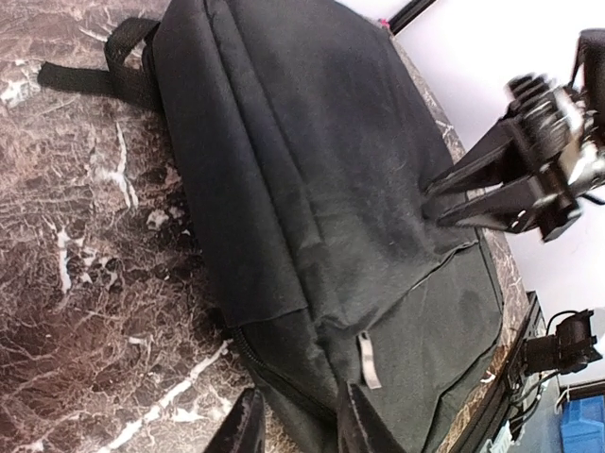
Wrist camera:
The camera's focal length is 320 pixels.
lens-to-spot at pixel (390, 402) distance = 0.173 m.
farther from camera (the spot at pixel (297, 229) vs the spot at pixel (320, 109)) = The spot at pixel (320, 109).
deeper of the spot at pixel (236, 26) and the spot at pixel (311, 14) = The spot at pixel (311, 14).
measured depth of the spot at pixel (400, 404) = 0.180 m.
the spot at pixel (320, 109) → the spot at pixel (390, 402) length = 0.187 m.
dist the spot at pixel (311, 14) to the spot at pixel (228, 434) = 0.274 m.
